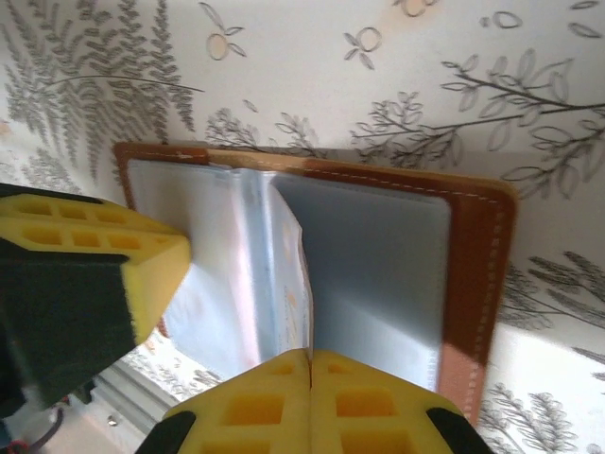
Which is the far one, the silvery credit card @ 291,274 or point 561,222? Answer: silvery credit card @ 291,274
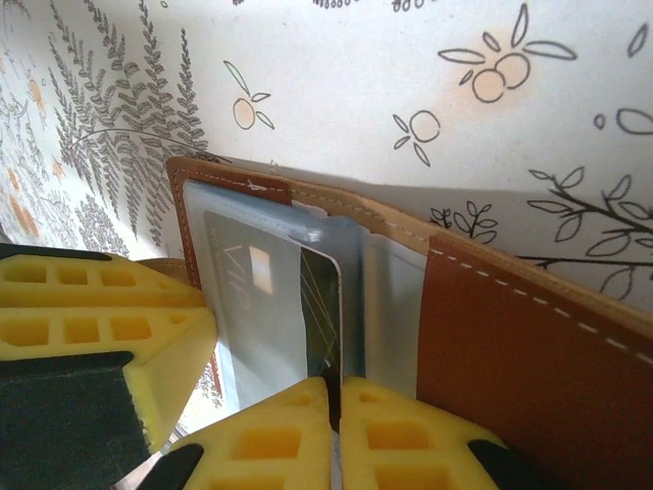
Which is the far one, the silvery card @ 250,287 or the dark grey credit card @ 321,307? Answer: silvery card
